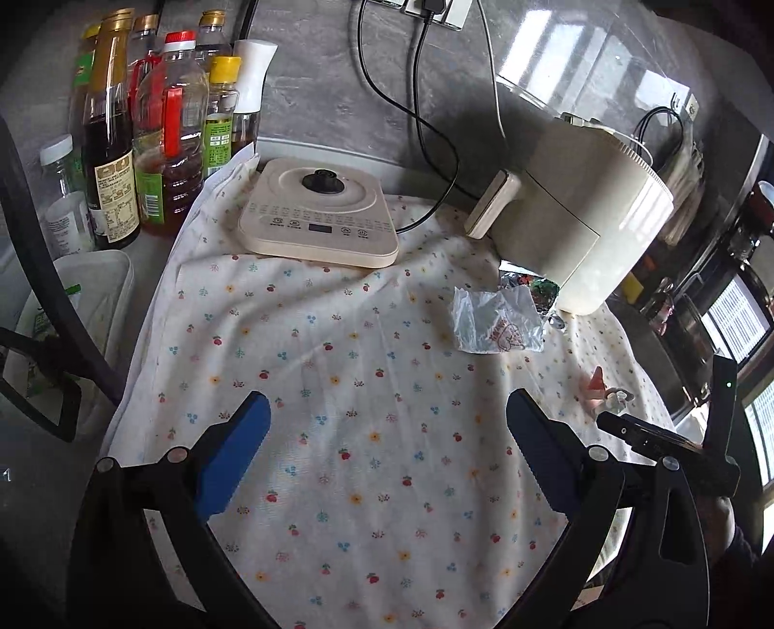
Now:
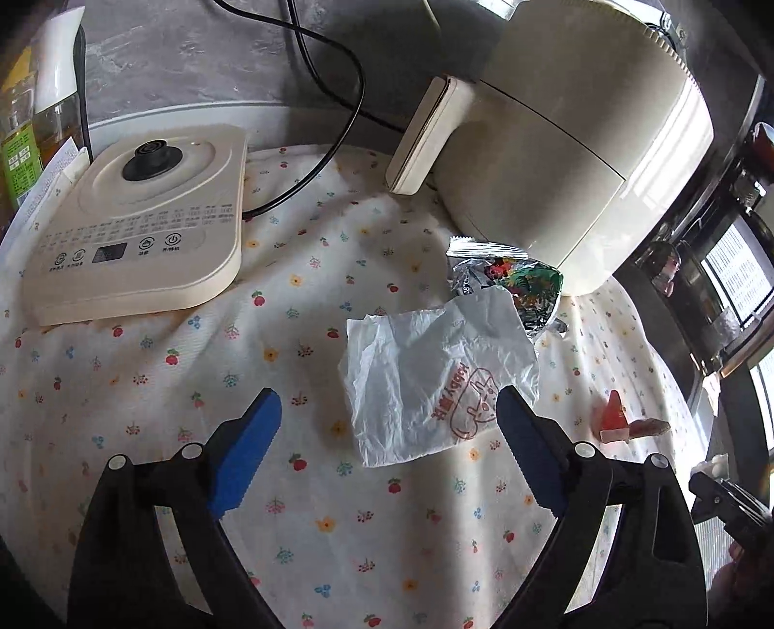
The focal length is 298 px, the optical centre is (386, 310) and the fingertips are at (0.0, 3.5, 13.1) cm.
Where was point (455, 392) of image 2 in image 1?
[500, 329]
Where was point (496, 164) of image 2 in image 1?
[528, 226]
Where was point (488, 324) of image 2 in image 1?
[517, 304]
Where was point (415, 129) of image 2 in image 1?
[485, 200]
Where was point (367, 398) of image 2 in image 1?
[460, 322]
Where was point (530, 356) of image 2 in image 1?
[538, 322]
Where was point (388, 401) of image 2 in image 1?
[470, 326]
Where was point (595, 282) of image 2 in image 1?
[590, 307]
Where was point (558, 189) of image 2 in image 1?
[561, 241]
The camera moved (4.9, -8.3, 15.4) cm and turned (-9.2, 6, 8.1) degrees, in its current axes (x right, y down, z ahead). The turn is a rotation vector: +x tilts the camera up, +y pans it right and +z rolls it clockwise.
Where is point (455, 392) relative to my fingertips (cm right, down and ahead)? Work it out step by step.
Same point in image 1: (500, 329)
Lens distortion: small
With the camera's turn undone = (500, 329) rotated by (9.2, -6, -8.1) degrees = (464, 268)
Disparity in y = 268 - 392 = -124 px
Pixels from centre = 268 - 310 = -42 px
Depth = (focal length * move down - pixels from centre * move ahead) / disparity = (298 * (-8.3) - (-42) * 15.4) / (-124) = (-2473.4 - (-646.8)) / (-124) = -1826.6 / (-124) = 14.7 cm
Right of the camera ~ 3.6 cm
Down from the camera ~ 4.2 cm
Offset = (right, down, depth) - fingertips = (3.6, 4.2, 14.7) - (0.0, 3.5, 13.1) = (3.6, 0.7, 1.6) cm
Would closing now pinch that exact spot? maybe
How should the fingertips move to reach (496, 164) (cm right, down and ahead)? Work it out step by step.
Same point in image 1: (528, 226)
Lens distortion: too large to triangulate
Estimated depth ~ 20.2 cm
Right of the camera ~ 8.6 cm
Down from the camera ~ -11.4 cm
Offset = (right, down, depth) - fingertips = (8.6, -11.4, 20.2) - (0.0, 3.5, 13.1) = (8.6, -14.9, 7.1) cm
Would closing now pinch that exact spot? no
